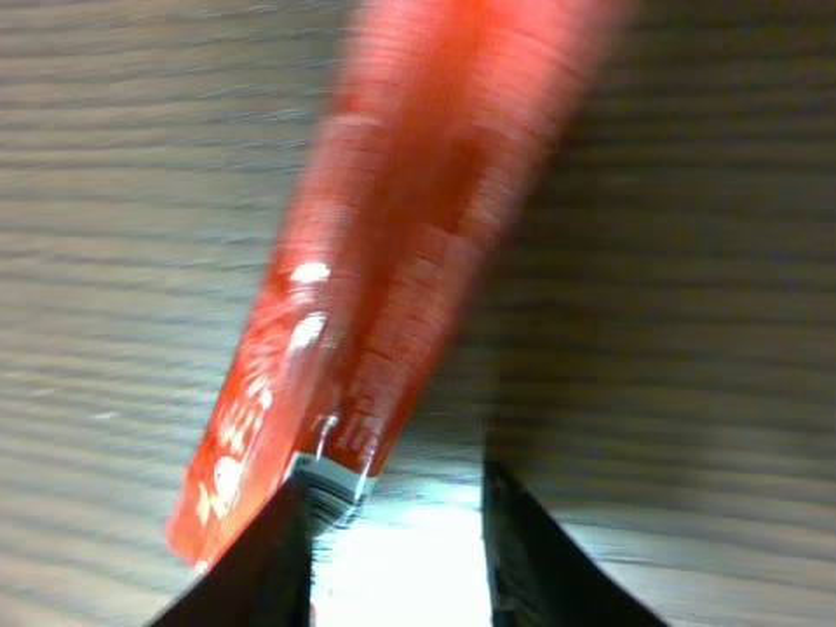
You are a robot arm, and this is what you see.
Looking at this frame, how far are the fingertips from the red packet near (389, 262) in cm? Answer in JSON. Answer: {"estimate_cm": 4.3}
